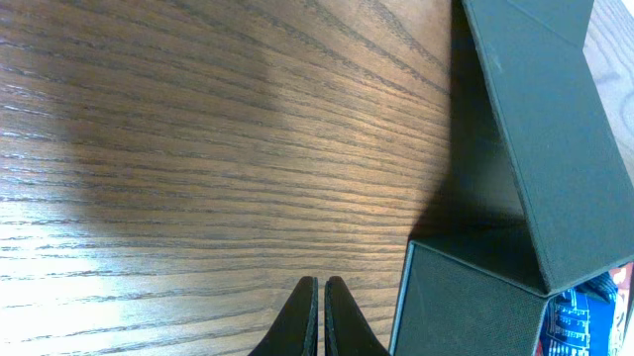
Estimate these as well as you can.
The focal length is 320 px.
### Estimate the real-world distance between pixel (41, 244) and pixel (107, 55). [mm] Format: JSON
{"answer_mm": 66}

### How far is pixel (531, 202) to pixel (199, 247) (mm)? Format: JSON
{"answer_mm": 161}

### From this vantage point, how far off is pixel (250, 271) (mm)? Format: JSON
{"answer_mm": 150}

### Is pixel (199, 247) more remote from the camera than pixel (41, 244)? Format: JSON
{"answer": true}

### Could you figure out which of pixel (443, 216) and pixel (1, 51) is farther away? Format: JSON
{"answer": "pixel (443, 216)"}

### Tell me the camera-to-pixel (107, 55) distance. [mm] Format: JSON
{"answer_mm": 106}

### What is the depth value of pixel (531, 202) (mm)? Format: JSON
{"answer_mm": 161}

